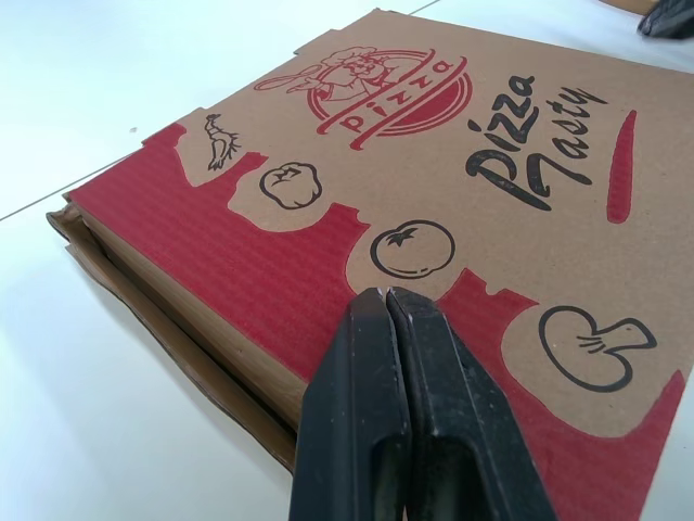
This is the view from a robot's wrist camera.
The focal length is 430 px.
sensor-to-spot at <634, 121> distance:
0.149 m.
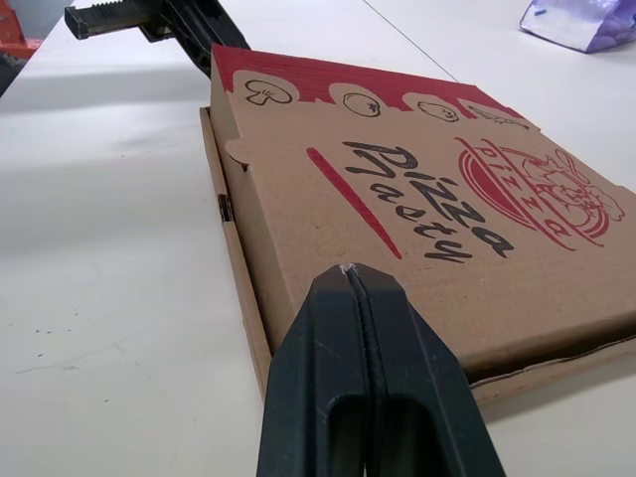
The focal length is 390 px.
sensor-to-spot at <418, 167> distance:
0.167 m.
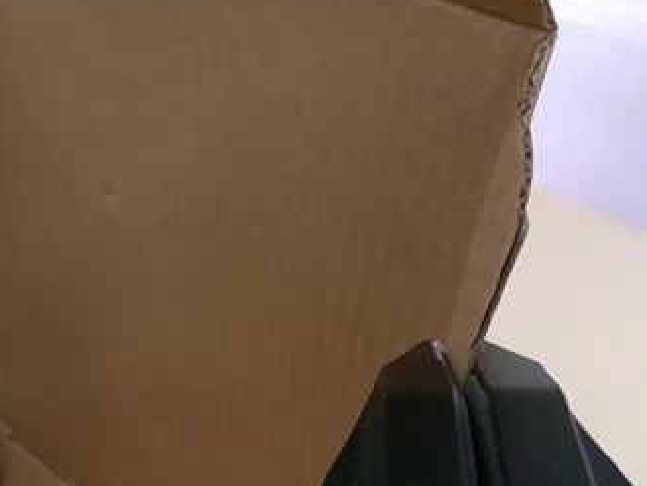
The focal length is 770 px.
sensor-to-spot at <93, 42> distance:
0.177 m.
